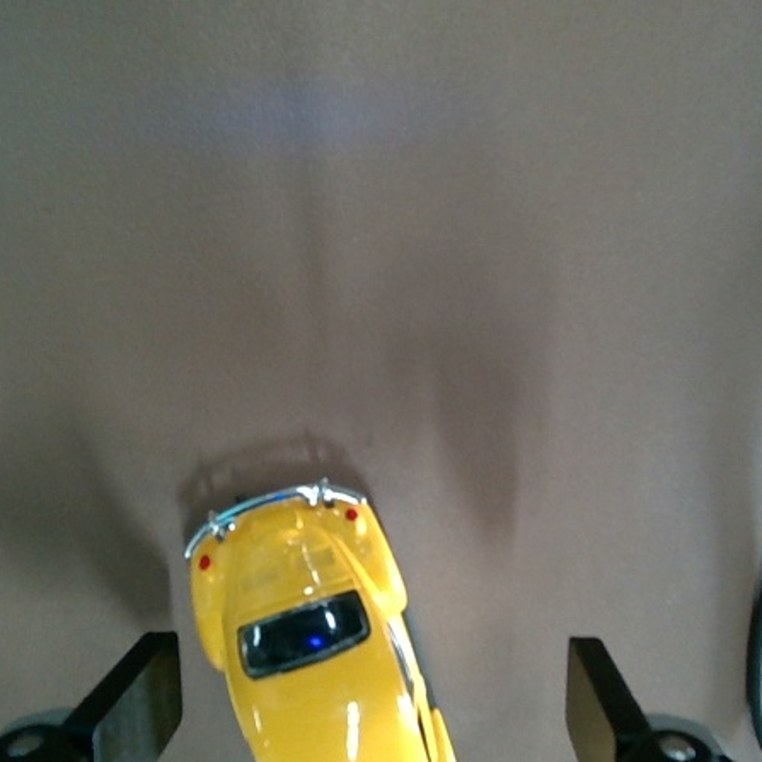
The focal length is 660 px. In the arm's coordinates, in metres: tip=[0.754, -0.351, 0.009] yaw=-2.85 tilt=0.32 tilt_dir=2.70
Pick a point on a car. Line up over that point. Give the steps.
Car: pixel (321, 675)
Where the gripper would land: (380, 651)
Offset right in the image: about -0.016 m
Offset up in the image: about 0.017 m (as if seen from straight overhead; perspective puts the point's pixel below the landing spot)
Image right, in the arm's axes = (cos(yaw), sin(yaw)) = (cos(-2.85), sin(-2.85)) = (-0.958, -0.287)
Image up, in the arm's axes = (-sin(yaw), cos(yaw)) = (0.287, -0.958)
Move = offset right * image right + offset up * image up = -0.016 * (-0.958, -0.287) + 0.017 * (0.287, -0.958) = (0.020, -0.012) m
New position = tip + move = (0.754, -0.351) + (0.020, -0.012) = (0.774, -0.363) m
Length of the move = sqrt(0.020^2 + (-0.012)^2) = 0.023 m
Lined up before moving (within 0.02 m)? 0.023 >= 0.02, so no
